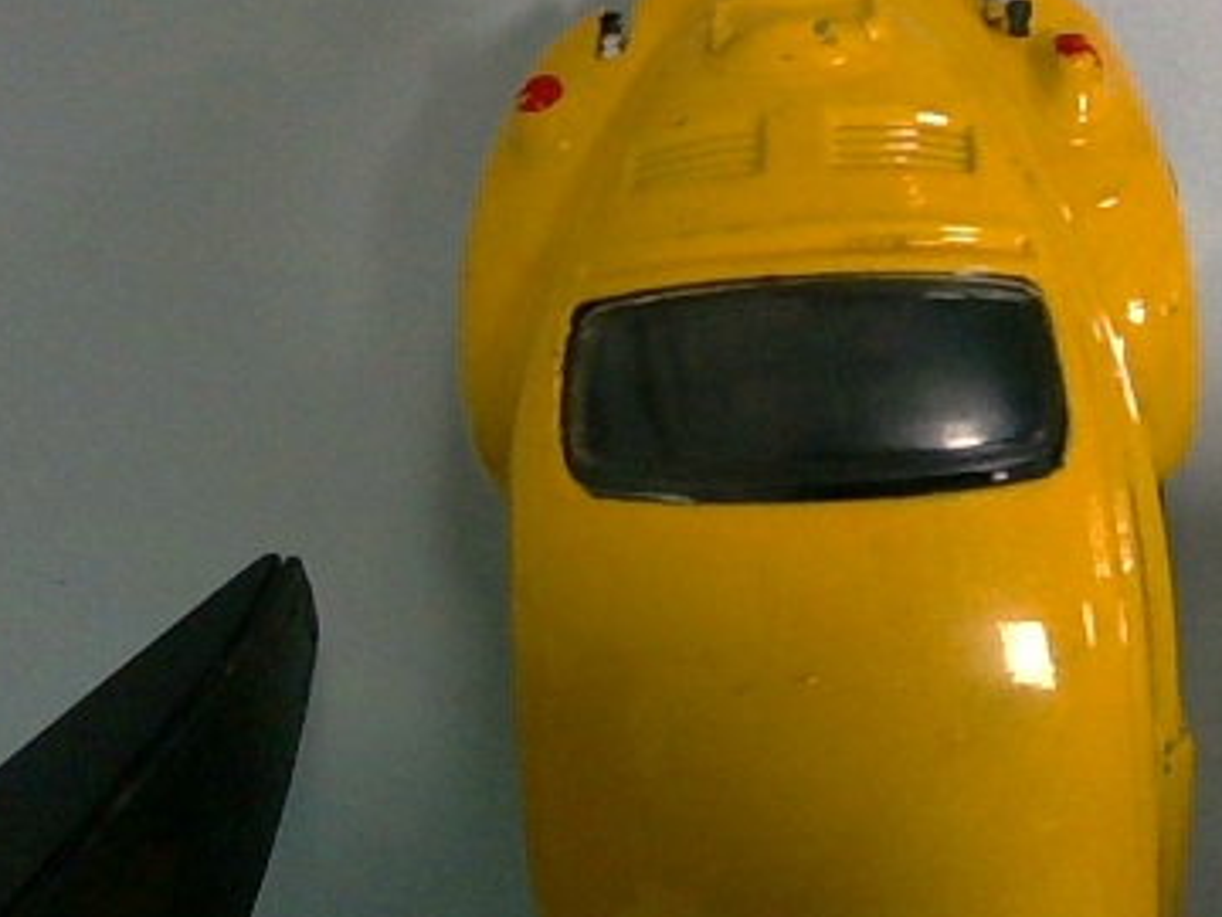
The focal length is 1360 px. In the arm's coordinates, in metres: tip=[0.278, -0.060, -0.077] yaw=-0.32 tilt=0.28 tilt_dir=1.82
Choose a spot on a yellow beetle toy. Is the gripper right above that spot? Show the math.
Yellow beetle toy: pixel (836, 606)
Going straight down, the gripper lands at: (833, 566)
Offset right in the picture ~ 0.002 m
Offset up in the picture ~ 0.013 m, after correcting for the viewing angle (in raw pixels, the point is below the landing spot)
Picture right, in the arm's axes = (cos(yaw), sin(yaw)) = (cos(-0.32), sin(-0.32)) = (0.949, -0.315)
Picture up, in the arm's axes = (-sin(yaw), cos(yaw)) = (0.315, 0.949)
Move = offset right * picture right + offset up * picture up = 0.002 * (0.949, -0.315) + 0.013 * (0.315, 0.949) = (0.006, 0.012) m
Target = tip + move = (0.278, -0.060) + (0.006, 0.012) = (0.284, -0.048) m
Distance to move = sqrt(0.006**2 + 0.012**2) = 0.013 m
Lined up (within 0.02 m)? 0.013 < 0.02, so yes
